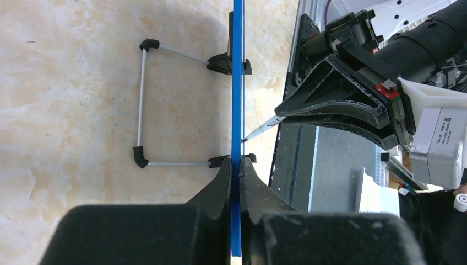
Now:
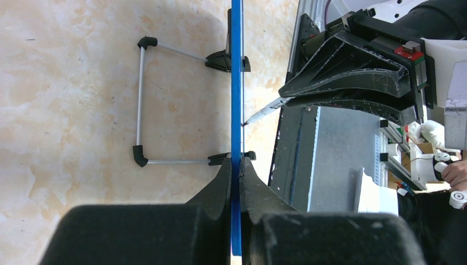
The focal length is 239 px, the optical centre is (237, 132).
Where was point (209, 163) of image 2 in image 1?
[210, 165]
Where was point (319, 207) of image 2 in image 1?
[320, 207]
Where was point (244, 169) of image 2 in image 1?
on the gripper
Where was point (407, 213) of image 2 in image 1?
[408, 213]
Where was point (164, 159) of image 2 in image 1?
[165, 160]
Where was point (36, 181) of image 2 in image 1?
[36, 183]
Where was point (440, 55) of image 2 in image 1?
moved
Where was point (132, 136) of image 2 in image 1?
[133, 137]
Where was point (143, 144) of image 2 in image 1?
[143, 145]
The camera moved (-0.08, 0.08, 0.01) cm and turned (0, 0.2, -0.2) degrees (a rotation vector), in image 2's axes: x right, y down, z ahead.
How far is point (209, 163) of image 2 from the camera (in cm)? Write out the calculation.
Match in image 1: (210, 165)
Lens distortion: small
With the camera's turn undone = (210, 165) rotated by (0, -0.2, 0.2) degrees = (209, 165)
Shift in y = 165 - 163 = 2 px, too small to triangulate
Estimated depth: about 33.9 cm
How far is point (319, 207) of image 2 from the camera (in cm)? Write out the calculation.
Match in image 1: (320, 207)
Lens distortion: small
With the camera's turn undone = (320, 207) rotated by (0, -0.2, 0.2) degrees = (319, 207)
Shift in x = 319 - 319 = 0 px, too small to triangulate
Estimated depth: about 50.8 cm
